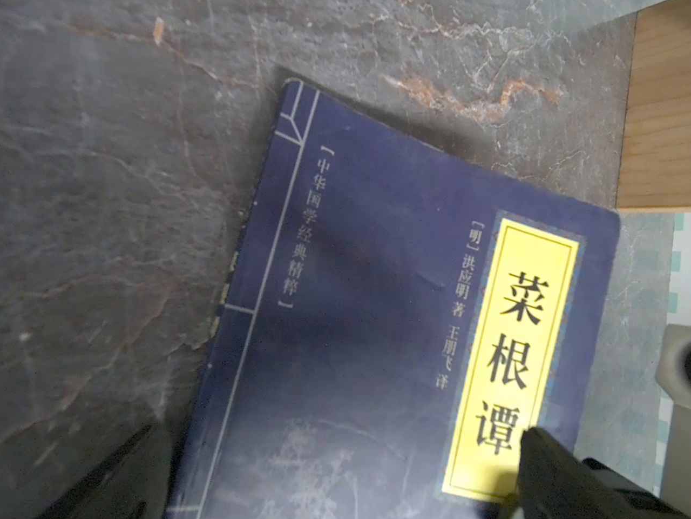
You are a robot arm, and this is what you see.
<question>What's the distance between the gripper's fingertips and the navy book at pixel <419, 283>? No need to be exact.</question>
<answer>Approximately 6 centimeters.</answer>
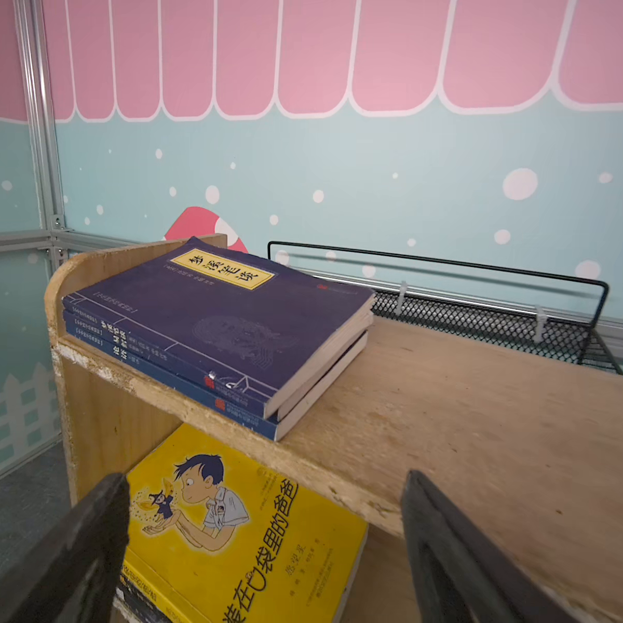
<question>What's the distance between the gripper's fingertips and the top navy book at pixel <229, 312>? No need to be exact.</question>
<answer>Approximately 14 centimeters.</answer>
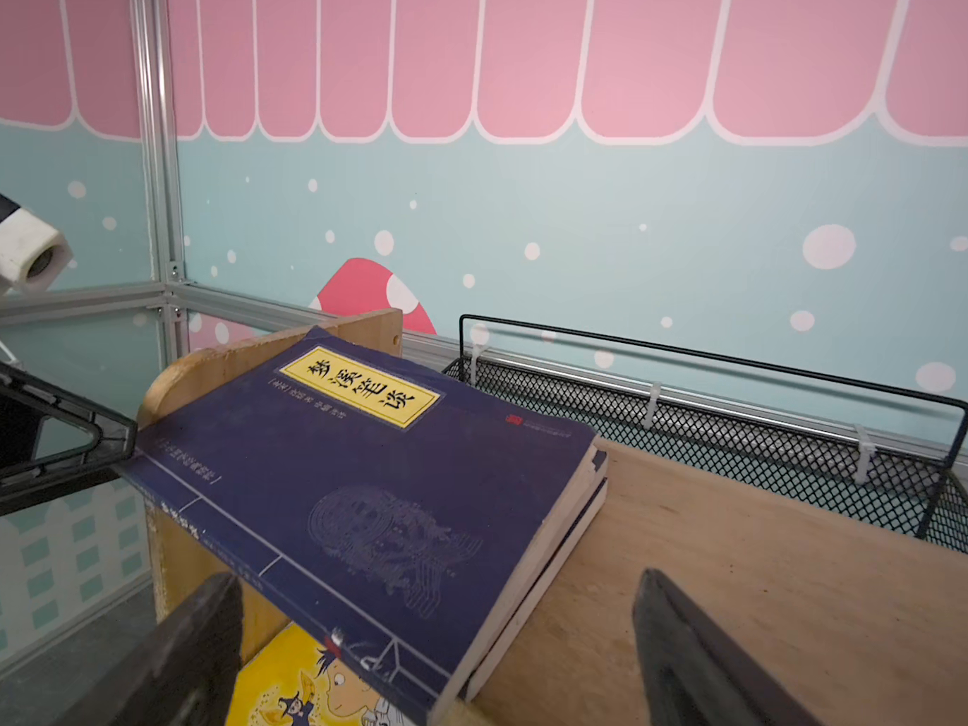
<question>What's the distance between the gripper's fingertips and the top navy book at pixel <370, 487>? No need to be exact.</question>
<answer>Approximately 10 centimeters.</answer>
